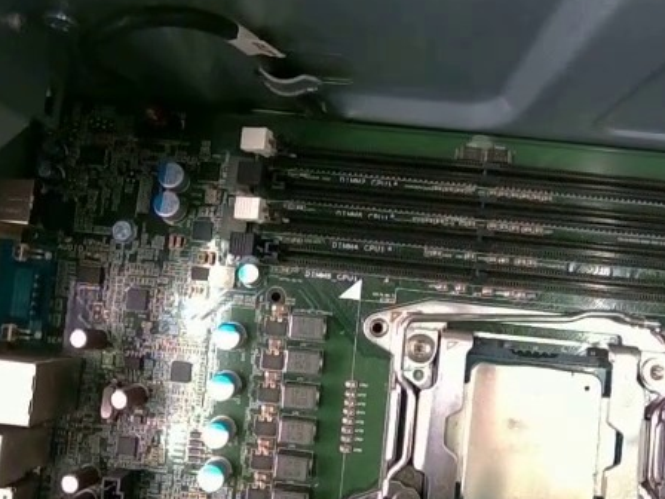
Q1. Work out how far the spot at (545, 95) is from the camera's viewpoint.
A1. 6.3 in.

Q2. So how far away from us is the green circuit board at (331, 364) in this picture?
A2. 7.0 in.

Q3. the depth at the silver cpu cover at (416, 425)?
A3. 6.7 in.

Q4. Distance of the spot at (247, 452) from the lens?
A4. 6.9 in.

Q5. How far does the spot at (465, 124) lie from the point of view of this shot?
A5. 7.3 in.

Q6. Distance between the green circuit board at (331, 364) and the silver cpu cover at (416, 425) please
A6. 1.2 in.

